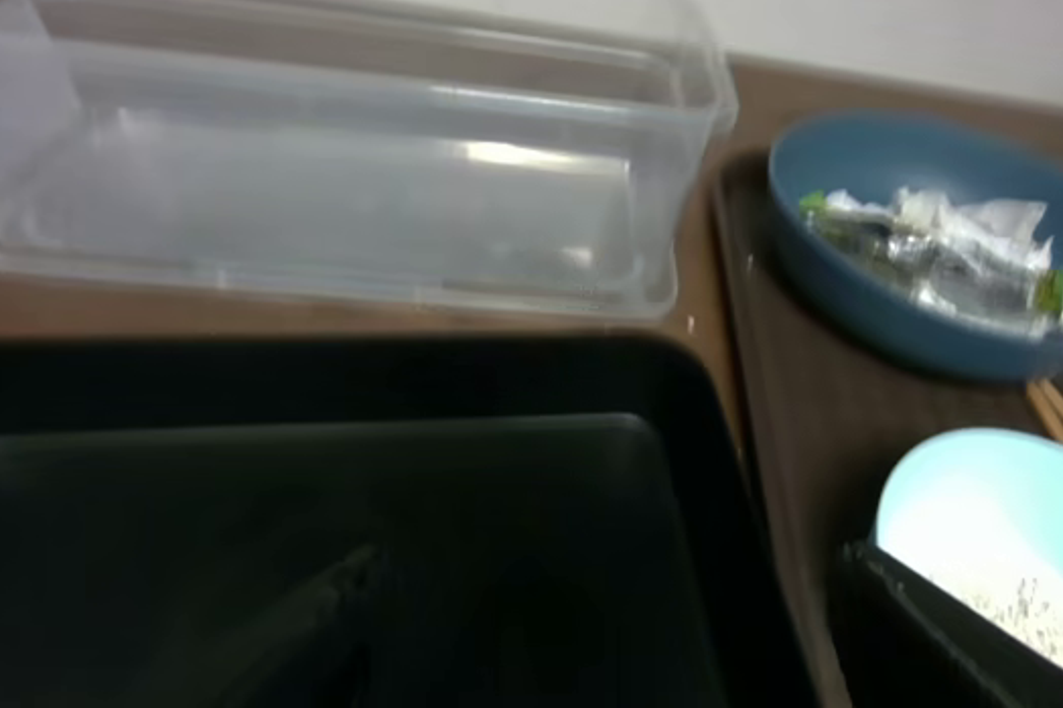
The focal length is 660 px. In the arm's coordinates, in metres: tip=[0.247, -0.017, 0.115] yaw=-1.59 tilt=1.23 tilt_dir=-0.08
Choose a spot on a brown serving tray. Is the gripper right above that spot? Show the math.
Brown serving tray: pixel (840, 410)
Going straight down, the gripper lands: below the image
Offset right in the image: about 0.124 m
Offset up in the image: about 0.139 m
Image right, in the arm's axes = (cos(yaw), sin(yaw)) = (cos(-1.59), sin(-1.59)) = (-0.019, -1.000)
Image up, in the arm's axes = (-sin(yaw), cos(yaw)) = (1.000, -0.019)
Move = offset right * image right + offset up * image up = 0.124 * (-0.019, -1.000) + 0.139 * (1.000, -0.019) = (0.137, -0.127) m
Target = tip + move = (0.247, -0.017) + (0.137, -0.127) = (0.384, -0.144) m
Distance to move = sqrt(0.137^2 + (-0.127)^2) = 0.187 m
Lined up (within 0.02 m)? 0.187 >= 0.02, so no
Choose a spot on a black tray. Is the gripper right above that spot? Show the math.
Black tray: pixel (236, 552)
Going straight down, the gripper lands: below the image
Offset right in the image: about -0.098 m
Offset up in the image: about 0.053 m
Image right, in the arm's axes = (cos(yaw), sin(yaw)) = (cos(-1.59), sin(-1.59)) = (-0.019, -1.000)
Image up, in the arm's axes = (-sin(yaw), cos(yaw)) = (1.000, -0.019)
Move = offset right * image right + offset up * image up = -0.098 * (-0.019, -1.000) + 0.053 * (1.000, -0.019) = (0.055, 0.097) m
Target = tip + move = (0.247, -0.017) + (0.055, 0.097) = (0.302, 0.080) m
Distance to move = sqrt(0.055^2 + 0.097^2) = 0.112 m
Lined up (within 0.02 m)? 0.112 >= 0.02, so no
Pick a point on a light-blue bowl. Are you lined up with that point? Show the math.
Light-blue bowl: pixel (995, 493)
Going straight down, the gripper lands: below the image
Offset right in the image: about 0.166 m
Offset up in the image: about 0.090 m
Image right, in the arm's axes = (cos(yaw), sin(yaw)) = (cos(-1.59), sin(-1.59)) = (-0.019, -1.000)
Image up, in the arm's axes = (-sin(yaw), cos(yaw)) = (1.000, -0.019)
Move = offset right * image right + offset up * image up = 0.166 * (-0.019, -1.000) + 0.090 * (1.000, -0.019) = (0.087, -0.168) m
Target = tip + move = (0.247, -0.017) + (0.087, -0.168) = (0.334, -0.185) m
Distance to move = sqrt(0.087^2 + (-0.168)^2) = 0.189 m
Lined up (within 0.02 m)? 0.189 >= 0.02, so no
